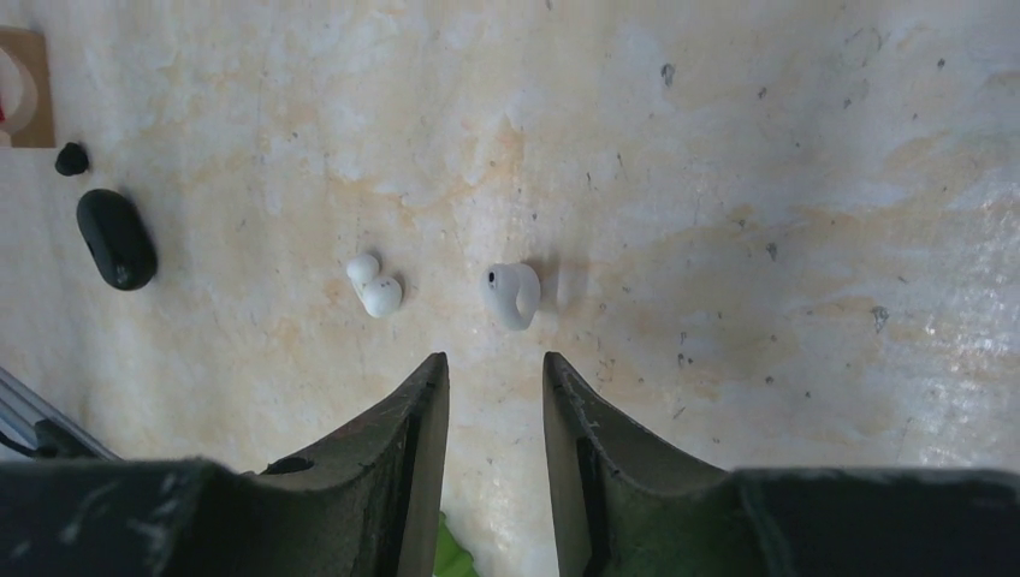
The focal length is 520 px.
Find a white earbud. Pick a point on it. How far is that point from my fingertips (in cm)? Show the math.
Where the fingertips would meet: at (496, 364), depth ≈ 14.9 cm
White earbud: at (511, 287), depth ≈ 17.1 cm
Forward = object depth - fingertip depth = 17.1 - 14.9 = 2.2 cm
Right of the fingertips ≈ 0.4 cm
Down from the fingertips ≈ -2.2 cm
Total distance = √(forward² + right² + down²) = √(2.2² + 0.4² + (-2.2)²) = 3.1 cm
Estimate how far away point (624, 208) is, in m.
0.159
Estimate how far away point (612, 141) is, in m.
0.157
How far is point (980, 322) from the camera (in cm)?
11.9
